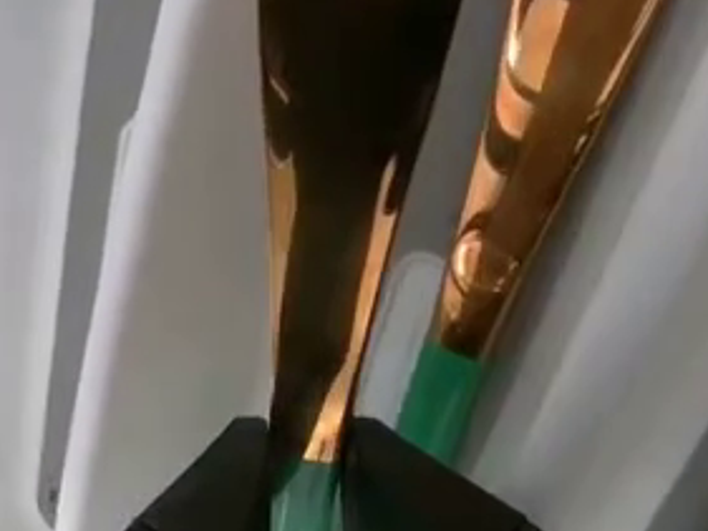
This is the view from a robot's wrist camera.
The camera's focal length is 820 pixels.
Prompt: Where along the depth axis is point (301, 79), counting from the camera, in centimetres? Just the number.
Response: 9.4

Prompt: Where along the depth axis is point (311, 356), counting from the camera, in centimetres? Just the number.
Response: 10.2

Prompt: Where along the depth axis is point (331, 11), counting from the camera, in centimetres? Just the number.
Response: 9.1

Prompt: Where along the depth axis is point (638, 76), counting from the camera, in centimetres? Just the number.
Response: 9.5

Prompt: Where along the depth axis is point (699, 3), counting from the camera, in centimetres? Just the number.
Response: 9.0

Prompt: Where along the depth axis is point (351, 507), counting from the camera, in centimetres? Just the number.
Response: 10.1

